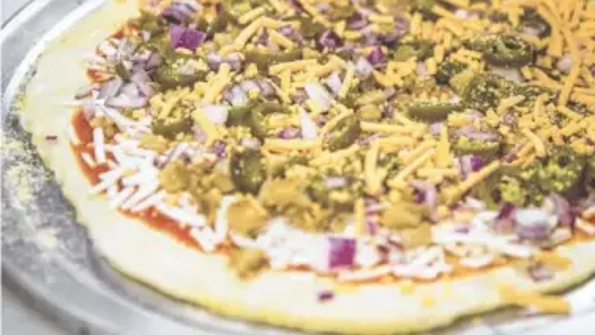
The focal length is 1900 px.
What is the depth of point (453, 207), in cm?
81.5
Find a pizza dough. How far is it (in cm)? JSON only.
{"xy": [376, 299], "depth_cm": 77.5}
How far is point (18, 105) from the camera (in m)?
0.88
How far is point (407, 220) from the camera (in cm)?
79.9
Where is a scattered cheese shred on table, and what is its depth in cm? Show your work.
Pixel: (535, 301)
Opposite edges: (499, 293), (570, 308)
Size in pixels = √((570 − 499)² + (308 − 293)²) = 73 px
Physical size ≈ 3.0 cm
Distance = focal length × physical size / size in pixels = 1900 × 3.0 / 73 = 78.1 cm
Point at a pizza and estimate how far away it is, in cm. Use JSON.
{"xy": [389, 135], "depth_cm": 84.4}
